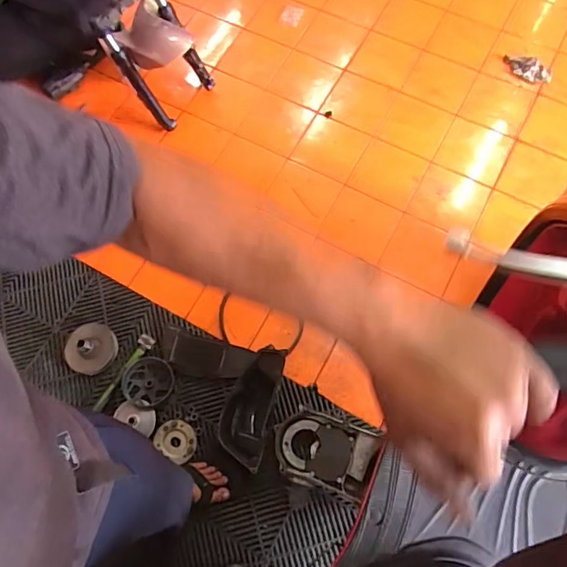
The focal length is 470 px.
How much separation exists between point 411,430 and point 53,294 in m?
1.323

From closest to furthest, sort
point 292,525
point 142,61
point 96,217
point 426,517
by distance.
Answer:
point 96,217 < point 426,517 < point 292,525 < point 142,61

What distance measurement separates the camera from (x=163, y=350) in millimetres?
1290

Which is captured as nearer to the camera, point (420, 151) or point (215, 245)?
point (215, 245)

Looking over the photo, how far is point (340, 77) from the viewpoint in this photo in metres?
1.609

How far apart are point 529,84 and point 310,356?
1176 millimetres

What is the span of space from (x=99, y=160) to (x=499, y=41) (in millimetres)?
1785

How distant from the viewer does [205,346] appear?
4.196ft

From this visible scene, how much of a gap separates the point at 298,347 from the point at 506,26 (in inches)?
54.16

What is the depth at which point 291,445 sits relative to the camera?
118.6 centimetres

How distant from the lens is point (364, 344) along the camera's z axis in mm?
282

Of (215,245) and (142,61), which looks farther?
(142,61)

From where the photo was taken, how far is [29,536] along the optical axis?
0.307 m

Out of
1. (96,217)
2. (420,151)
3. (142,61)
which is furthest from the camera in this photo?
(420,151)

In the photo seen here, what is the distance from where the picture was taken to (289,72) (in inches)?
64.78

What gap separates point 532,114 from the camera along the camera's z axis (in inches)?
60.41

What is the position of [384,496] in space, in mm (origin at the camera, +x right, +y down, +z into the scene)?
(187, 396, 890)

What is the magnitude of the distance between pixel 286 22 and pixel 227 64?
254 millimetres

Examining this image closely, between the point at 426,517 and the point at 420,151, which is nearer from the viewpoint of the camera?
the point at 426,517

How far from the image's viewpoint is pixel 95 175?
0.928 feet

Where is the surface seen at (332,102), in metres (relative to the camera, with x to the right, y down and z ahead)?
(0.162, -0.601, 1.558)

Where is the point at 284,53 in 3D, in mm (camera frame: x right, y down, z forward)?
(3, -808, 1641)

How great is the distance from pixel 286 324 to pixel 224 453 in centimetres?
36.6
